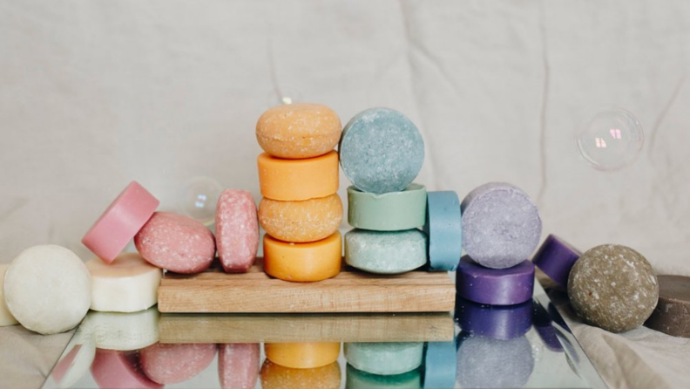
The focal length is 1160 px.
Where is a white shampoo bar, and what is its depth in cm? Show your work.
Position in the image: (47, 289)
Edge pixels: (23, 250), (71, 328)
Span in pixels = √((71 − 23)² + (328 − 250)²) = 92 px
Actual span ≈ 6.7 cm
Depth = focal length × actual span ÷ span in pixels = 1160 × 6.7 ÷ 92 = 84.5 cm
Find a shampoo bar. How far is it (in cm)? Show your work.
Position in the image: (613, 288)
Edge pixels: (572, 268), (653, 308)
Span in pixels = √((653 − 572)² + (308 − 268)²) = 90 px
Actual span ≈ 6.8 cm
Depth = focal length × actual span ÷ span in pixels = 1160 × 6.8 ÷ 90 = 87.6 cm
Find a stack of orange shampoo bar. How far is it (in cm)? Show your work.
Position in the image: (300, 191)
Edge pixels: (296, 104), (303, 280)
Span in pixels = √((303 − 296)² + (280 − 104)²) = 176 px
Actual span ≈ 13.3 cm
Depth = focal length × actual span ÷ span in pixels = 1160 × 13.3 ÷ 176 = 87.7 cm
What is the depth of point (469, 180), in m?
1.116
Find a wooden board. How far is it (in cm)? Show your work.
Position in the image: (307, 295)
Edge pixels: (158, 292), (453, 292)
Span in pixels = 453 − 158 = 295 px
Actual span ≈ 22.3 cm
Depth = focal length × actual span ÷ span in pixels = 1160 × 22.3 ÷ 295 = 87.7 cm
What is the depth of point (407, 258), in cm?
88.6
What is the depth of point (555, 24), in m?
1.080
